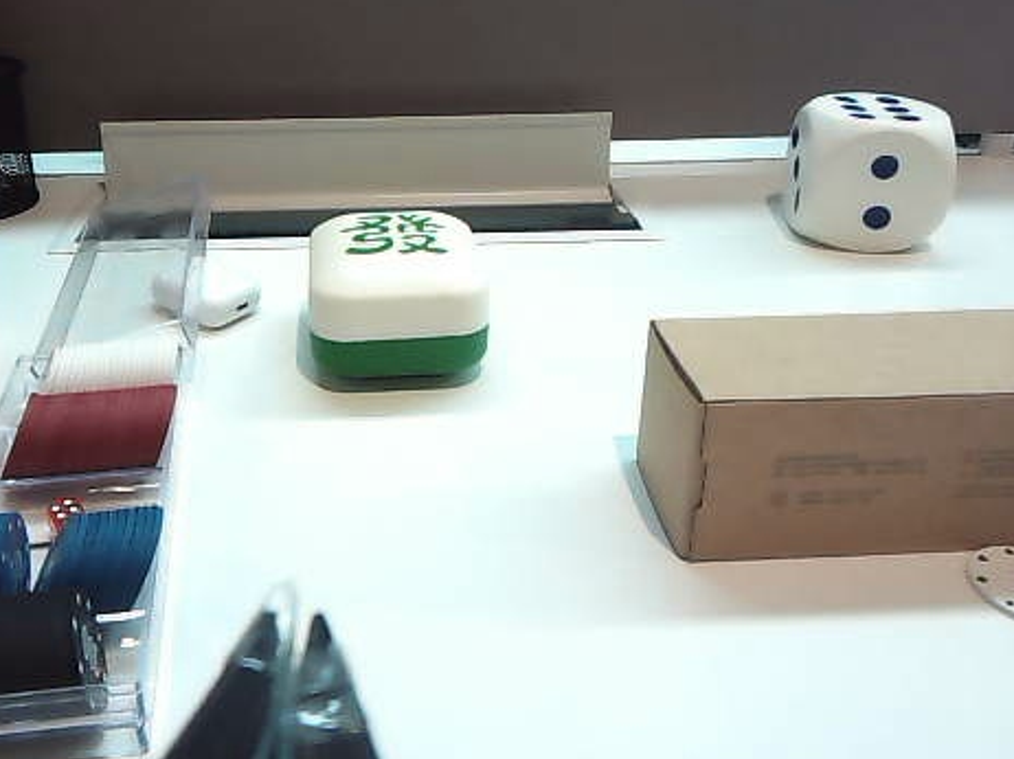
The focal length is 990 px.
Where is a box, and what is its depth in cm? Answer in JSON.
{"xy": [832, 433], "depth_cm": 34.2}
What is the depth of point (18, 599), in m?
0.29
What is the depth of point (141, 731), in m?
0.29
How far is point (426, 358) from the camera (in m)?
0.46
